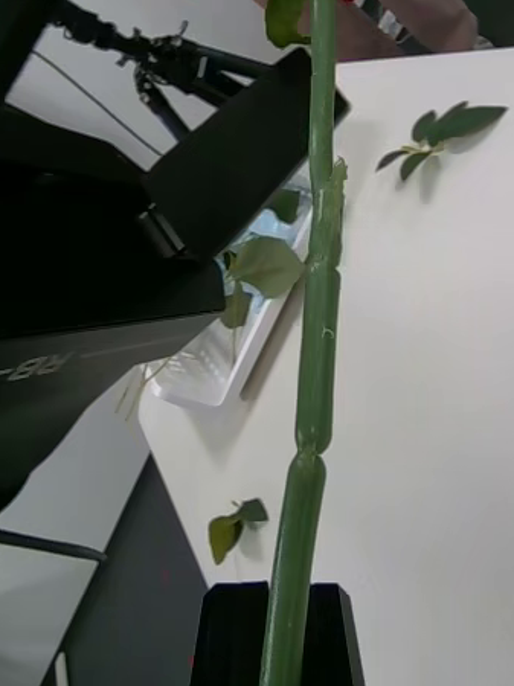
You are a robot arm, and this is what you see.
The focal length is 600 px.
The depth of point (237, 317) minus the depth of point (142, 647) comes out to -156.3cm.
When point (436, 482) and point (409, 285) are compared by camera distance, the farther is point (409, 285).
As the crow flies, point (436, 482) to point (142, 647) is 231.7cm.
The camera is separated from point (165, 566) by 251.3cm.
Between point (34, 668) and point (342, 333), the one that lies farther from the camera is point (34, 668).
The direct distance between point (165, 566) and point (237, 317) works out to 189.4cm.
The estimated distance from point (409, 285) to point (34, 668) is 337.2cm.
